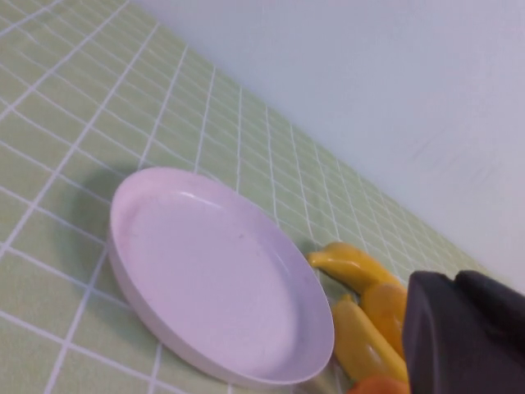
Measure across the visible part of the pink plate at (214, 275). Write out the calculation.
True span ≈ 17.3 cm
Edges: (119, 184), (312, 377)
Span in pixels = √((312 - 119)² + (377 - 184)²) = 273 px
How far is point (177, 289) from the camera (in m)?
0.311
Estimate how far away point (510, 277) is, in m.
0.962
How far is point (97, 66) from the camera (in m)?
0.469
